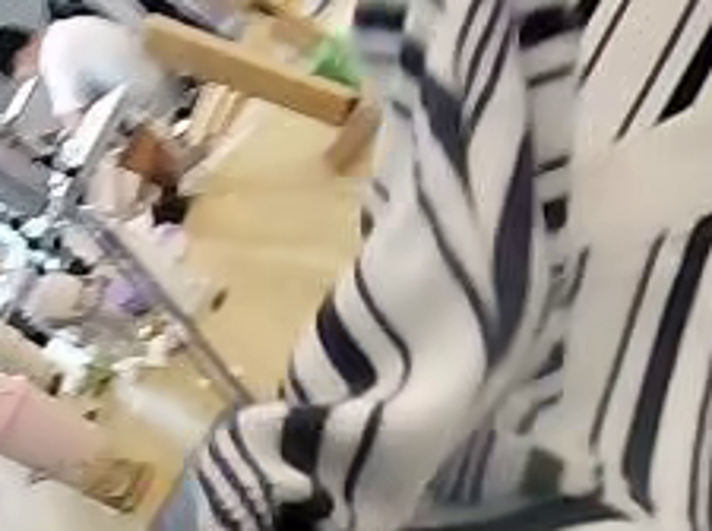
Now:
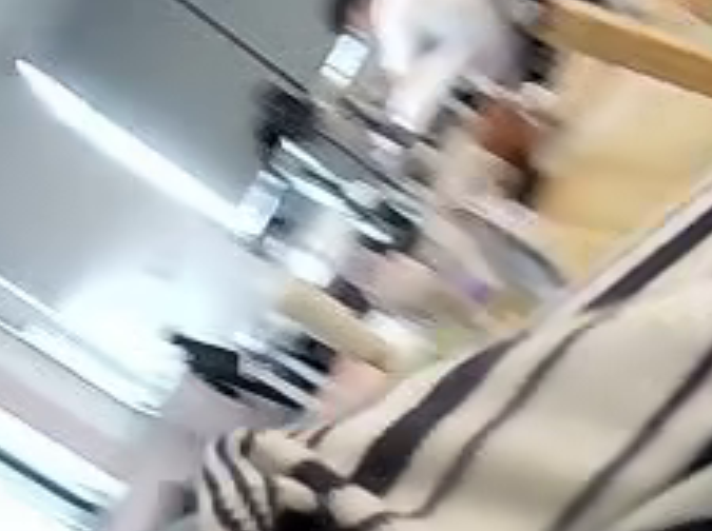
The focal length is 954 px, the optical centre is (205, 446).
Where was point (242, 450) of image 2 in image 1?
on the gripper
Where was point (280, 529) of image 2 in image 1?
on the gripper
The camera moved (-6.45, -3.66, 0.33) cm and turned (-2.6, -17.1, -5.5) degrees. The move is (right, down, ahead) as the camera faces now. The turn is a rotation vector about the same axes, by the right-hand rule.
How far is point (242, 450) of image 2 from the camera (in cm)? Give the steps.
Match in image 1: it moves with the camera, so can't triangulate
Estimated depth ≈ 9.6 cm
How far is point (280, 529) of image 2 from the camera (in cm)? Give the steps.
Match in image 1: it moves with the camera, so can't triangulate
Estimated depth ≈ 9.0 cm
